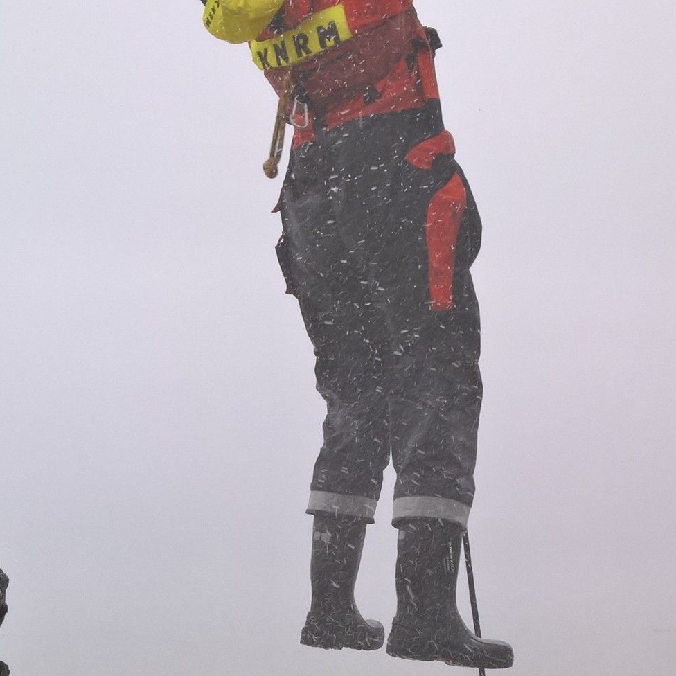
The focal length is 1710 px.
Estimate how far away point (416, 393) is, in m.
3.75
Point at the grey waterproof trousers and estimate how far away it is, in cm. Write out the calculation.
Pixel: (388, 314)
Edges: (372, 120), (404, 519)
Size in the image = √((404 - 372)² + (519 - 120)²) = 400 px
True size ≈ 89.3 cm
Depth = focal length × true size / size in the image = 1710 × 89.3 / 400 = 381.8 cm
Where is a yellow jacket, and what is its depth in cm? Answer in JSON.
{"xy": [344, 2], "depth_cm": 376.8}
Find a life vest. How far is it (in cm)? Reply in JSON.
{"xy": [344, 43], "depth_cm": 380.5}
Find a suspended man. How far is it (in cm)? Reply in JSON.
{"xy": [370, 221], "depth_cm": 383.0}
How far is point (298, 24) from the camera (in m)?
3.80
